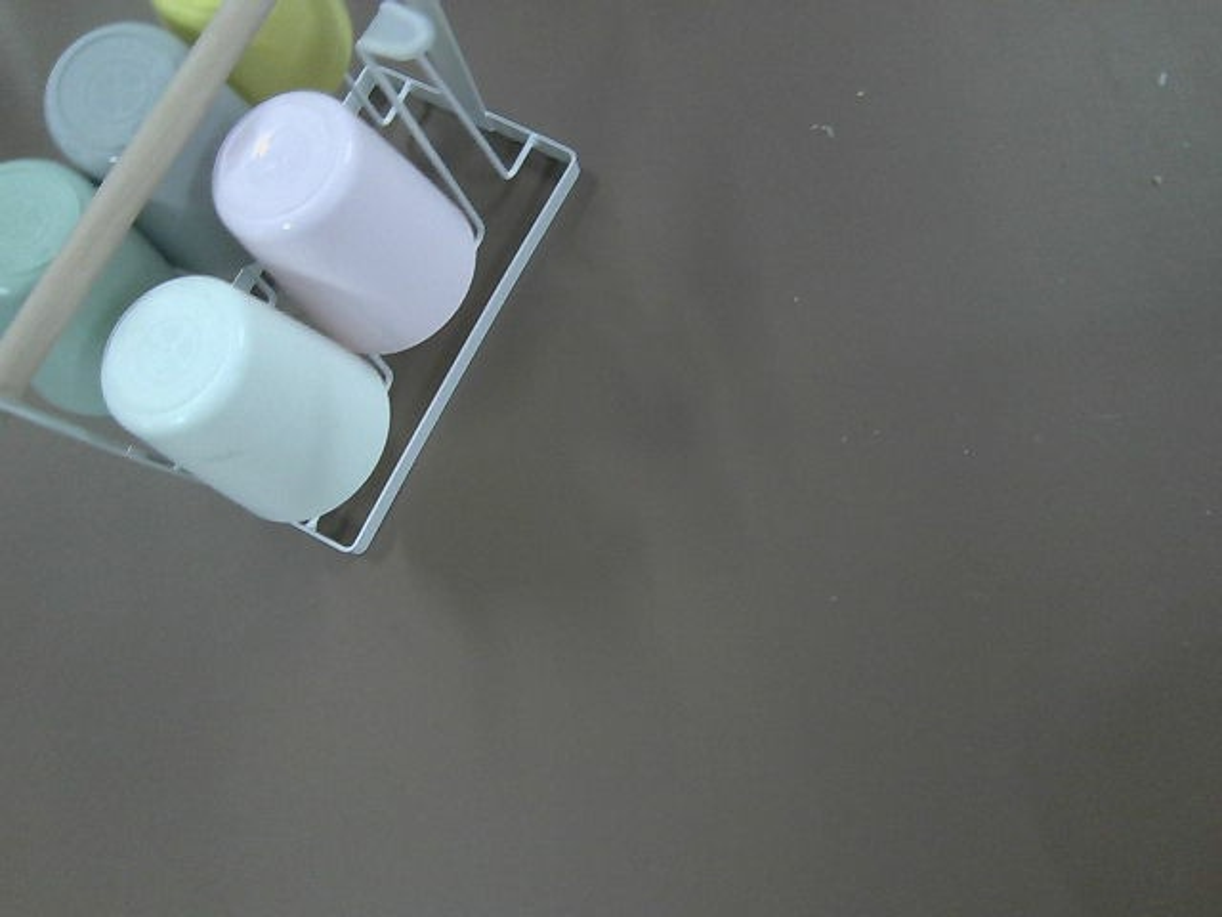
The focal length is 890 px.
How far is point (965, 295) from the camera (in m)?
0.423
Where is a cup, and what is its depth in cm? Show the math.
Position in the image: (371, 249)
Opposite edges: (238, 124), (445, 322)
Apparent size = sqrt((445 - 238)**2 + (322 - 124)**2) = 286 px
Physical size ~ 10.0 cm
Depth = focal length * physical size / apparent size = 890 * 10.0 / 286 = 31.1 cm
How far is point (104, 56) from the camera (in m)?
0.309
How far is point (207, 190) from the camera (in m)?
0.329
